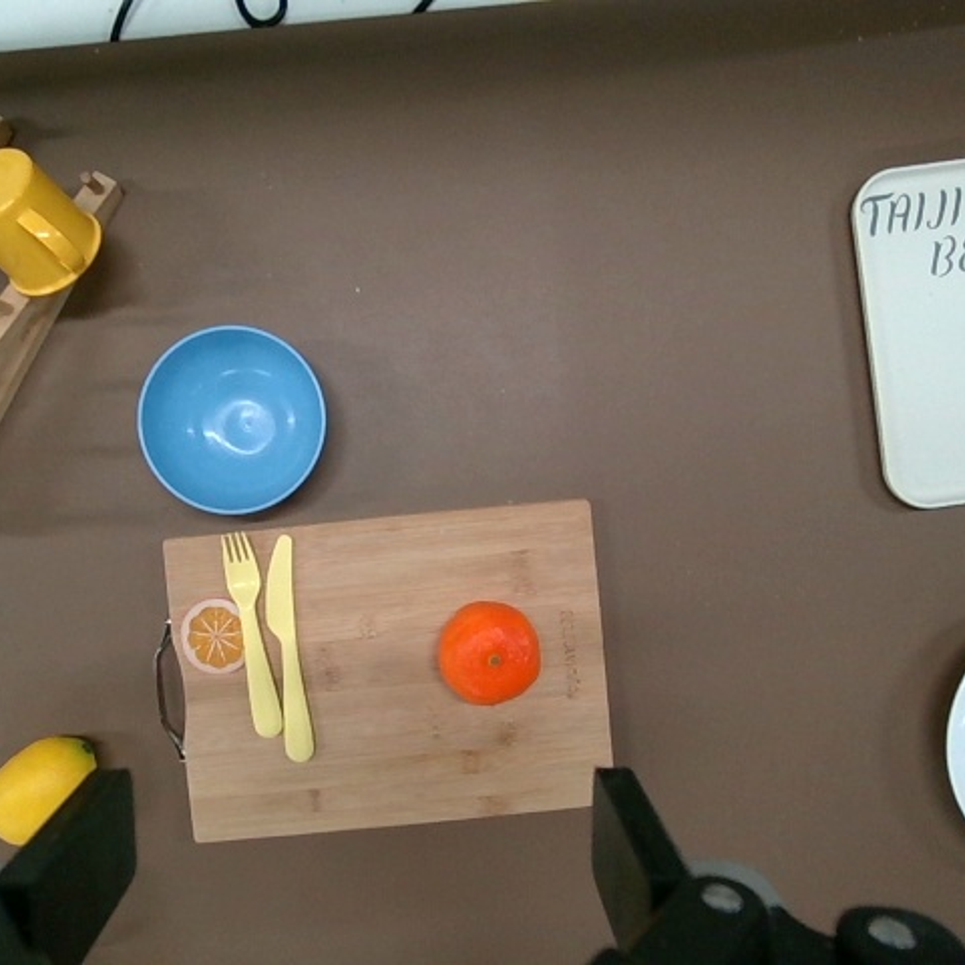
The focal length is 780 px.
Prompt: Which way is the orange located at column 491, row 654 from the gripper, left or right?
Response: Right.

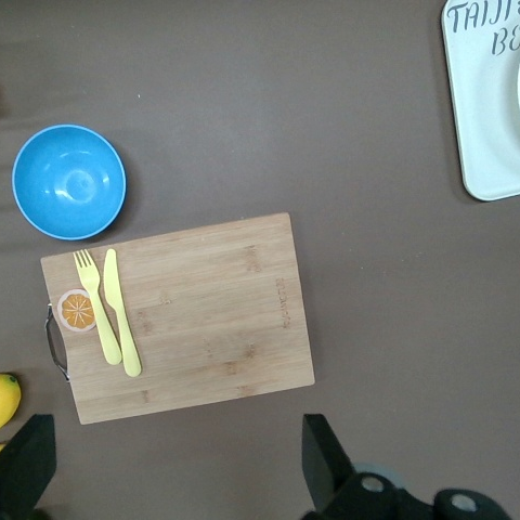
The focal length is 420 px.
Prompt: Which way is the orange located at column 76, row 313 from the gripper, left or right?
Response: Left.

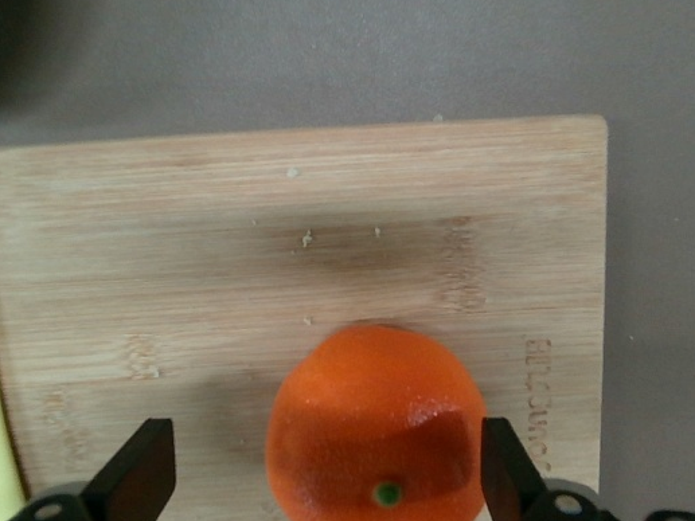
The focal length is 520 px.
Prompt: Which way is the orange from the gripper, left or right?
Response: Right.

